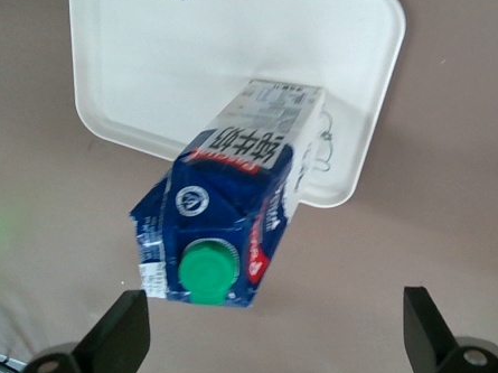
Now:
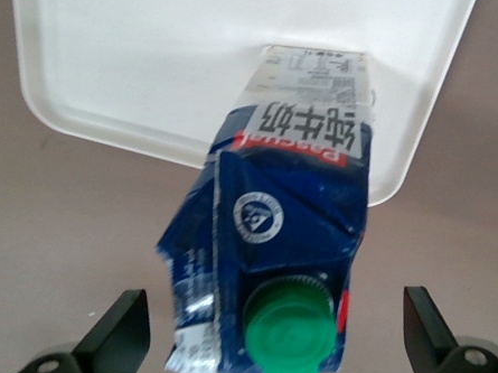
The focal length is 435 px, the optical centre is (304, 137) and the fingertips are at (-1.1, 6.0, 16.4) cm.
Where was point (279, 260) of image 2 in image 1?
[203, 228]
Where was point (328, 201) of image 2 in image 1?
[237, 194]
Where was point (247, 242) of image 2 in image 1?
[183, 215]
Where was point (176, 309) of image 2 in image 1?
[139, 251]
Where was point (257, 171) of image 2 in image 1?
[196, 174]
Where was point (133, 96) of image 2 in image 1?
[153, 113]
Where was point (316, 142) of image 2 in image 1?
[242, 157]
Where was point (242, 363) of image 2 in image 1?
[180, 290]
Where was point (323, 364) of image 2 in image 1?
[233, 297]
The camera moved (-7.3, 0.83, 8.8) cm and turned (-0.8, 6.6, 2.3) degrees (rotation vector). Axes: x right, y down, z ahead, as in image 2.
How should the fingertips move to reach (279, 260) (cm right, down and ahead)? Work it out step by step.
Match in image 1: (203, 228)
Lens distortion: small
Without the rotation = (203, 228) rotated by (0.8, -6.6, -2.3) degrees = (153, 230)
Shift in x = 153 - 279 = -126 px
Pixels from centre = 153 - 304 = -151 px
Depth = (focal length * move right - pixels from centre * move ahead) / shift = (435 * (-7.3) - (-151) * 8.8) / (-126) = (-3175.5 - (-1328.8)) / (-126) = -1846.7 / (-126) = 14.7 cm
Right of the camera = (x - centre x) * depth / focal length = (279 - 304) * 14.7 / 435 = -0.8 cm
Down from the camera = (y - centre y) * depth / focal length = (260 - 137) * 14.7 / 435 = 4.2 cm
From the fingertips = (right, down, depth) - fingertips = (-0.8, 4.2, 14.7) - (-1.1, 6.0, 16.4) = (0.3, -1.8, -1.7) cm
Would the fingertips close on that exact spot? no
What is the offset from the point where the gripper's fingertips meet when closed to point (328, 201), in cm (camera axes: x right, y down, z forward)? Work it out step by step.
Match in image 1: (237, 194)
Lens distortion: small
Without the rotation = (237, 194) rotated by (0.8, -6.6, -2.3) degrees = (187, 193)
Shift in x = 187 - 328 = -141 px
Pixels from centre = 187 - 304 = -117 px
Depth = (focal length * move right - pixels from centre * move ahead) / shift = (435 * (-7.3) - (-117) * 8.8) / (-141) = (-3175.5 - (-1029.6)) / (-141) = -2145.9 / (-141) = 15.2 cm
Right of the camera = (x - centre x) * depth / focal length = (328 - 304) * 15.2 / 435 = 0.8 cm
Down from the camera = (y - centre y) * depth / focal length = (201 - 137) * 15.2 / 435 = 2.2 cm
From the fingertips = (right, down, depth) - fingertips = (0.8, 2.2, 15.2) - (-1.1, 6.0, 16.4) = (1.9, -3.8, -1.2) cm
Would the fingertips close on that exact spot? no
